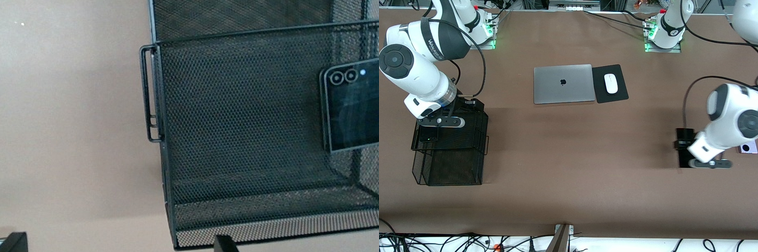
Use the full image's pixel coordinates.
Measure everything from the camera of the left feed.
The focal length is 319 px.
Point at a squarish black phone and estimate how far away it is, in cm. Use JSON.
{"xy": [363, 103], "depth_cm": 29.2}
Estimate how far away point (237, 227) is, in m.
0.325
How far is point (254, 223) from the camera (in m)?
0.327
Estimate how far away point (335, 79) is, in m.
0.288
